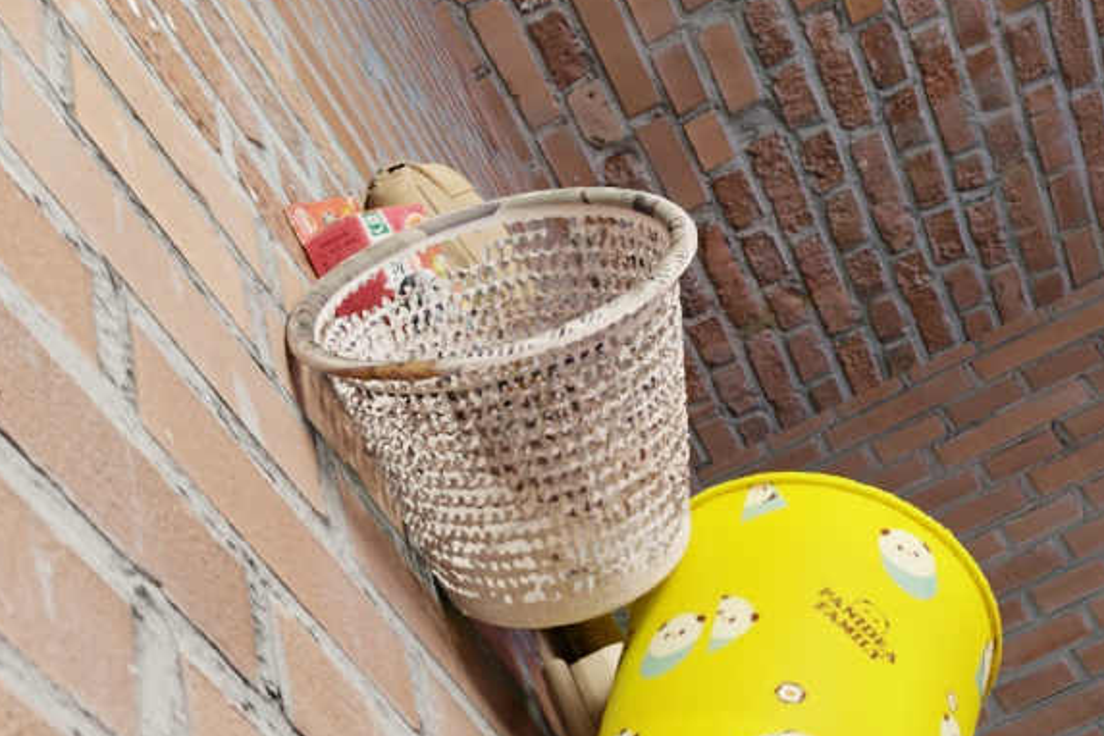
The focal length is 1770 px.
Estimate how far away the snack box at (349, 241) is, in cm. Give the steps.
Endpoints: (285, 212), (435, 212)
Actual size ≈ 9.6 cm
Apparent size = 435 - 285 = 150 px
Depth = focal length · actual size / apparent size = 1770 · 9.6 / 150 = 113.3 cm
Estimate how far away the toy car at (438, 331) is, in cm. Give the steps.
Endpoints: (432, 270), (432, 379)
Actual size ≈ 6.7 cm
Apparent size = 379 - 270 = 109 px
Depth = focal length · actual size / apparent size = 1770 · 6.7 / 109 = 108.8 cm
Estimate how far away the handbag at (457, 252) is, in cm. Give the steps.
Endpoints: (377, 172), (527, 309)
Actual size ≈ 15.2 cm
Apparent size = √((527 - 377)² + (309 - 172)²) = 203 px
Depth = focal length · actual size / apparent size = 1770 · 15.2 / 203 = 132.5 cm
